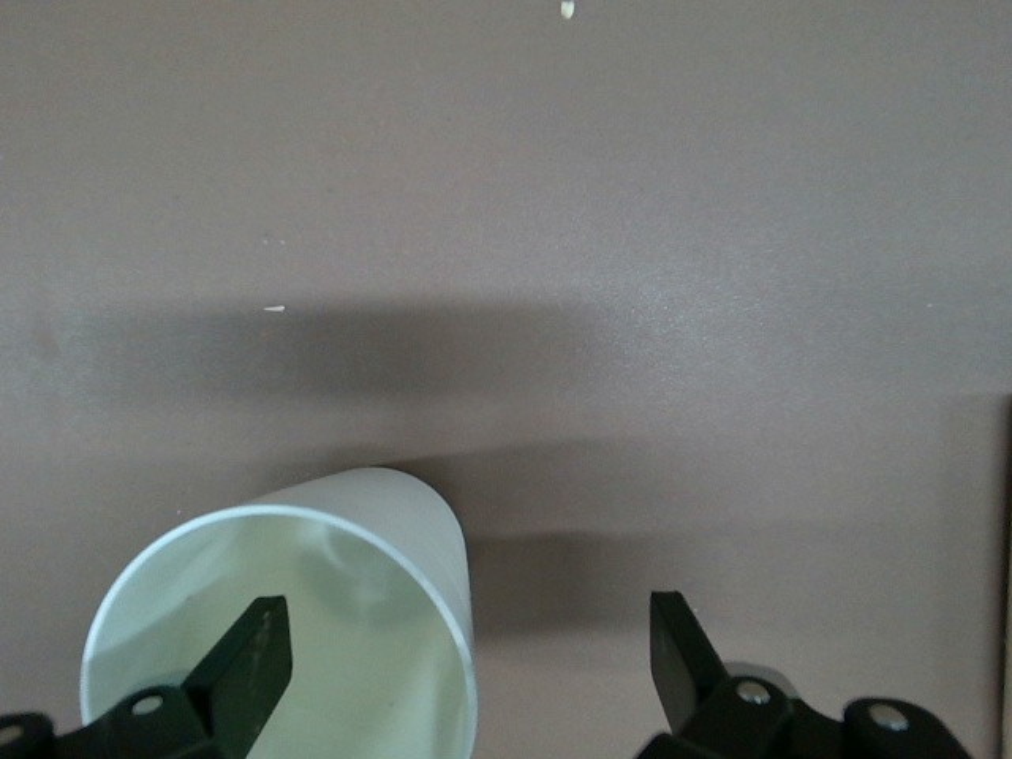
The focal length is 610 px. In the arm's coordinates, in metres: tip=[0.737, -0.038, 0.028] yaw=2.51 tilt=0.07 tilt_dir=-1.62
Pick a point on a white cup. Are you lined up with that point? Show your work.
White cup: pixel (367, 702)
Going straight down, the gripper lands at: (469, 604)
Gap right in the picture ≈ -0.027 m
Gap up in the picture ≈ -0.026 m
Picture right, in the arm's axes = (cos(yaw), sin(yaw)) = (cos(2.51), sin(2.51)) = (-0.807, 0.590)
Picture up, in the arm's axes = (-sin(yaw), cos(yaw)) = (-0.590, -0.807)
Move = gap right * picture right + gap up * picture up = -0.027 * (-0.807, 0.590) + (-0.026) * (-0.590, -0.807) = (0.037, 0.005) m
New position = tip + move = (0.737, -0.038) + (0.037, 0.005) = (0.774, -0.033) m
Length of the move = sqrt(0.037^2 + 0.005^2) = 0.037 m
Lined up (within 0.02 m)? 0.037 >= 0.02, so no
